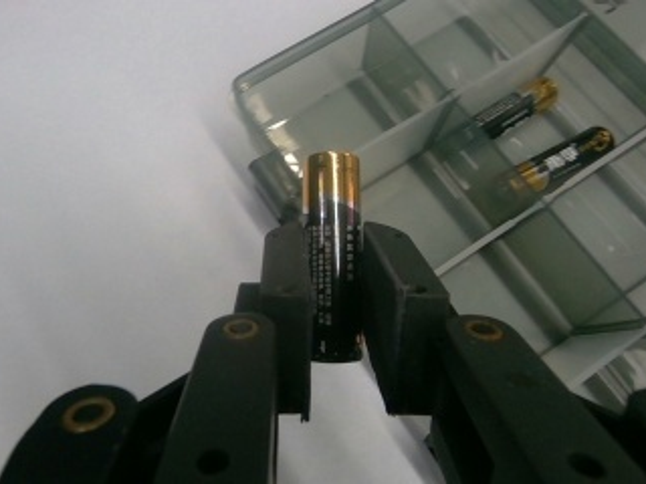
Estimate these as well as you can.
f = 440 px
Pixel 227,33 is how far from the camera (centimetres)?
21.3 centimetres
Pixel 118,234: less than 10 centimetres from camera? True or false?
false
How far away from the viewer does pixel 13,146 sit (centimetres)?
19.4 centimetres
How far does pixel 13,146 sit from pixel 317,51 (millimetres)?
147 millimetres
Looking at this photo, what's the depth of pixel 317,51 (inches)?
6.7 inches
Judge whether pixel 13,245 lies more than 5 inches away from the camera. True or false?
true
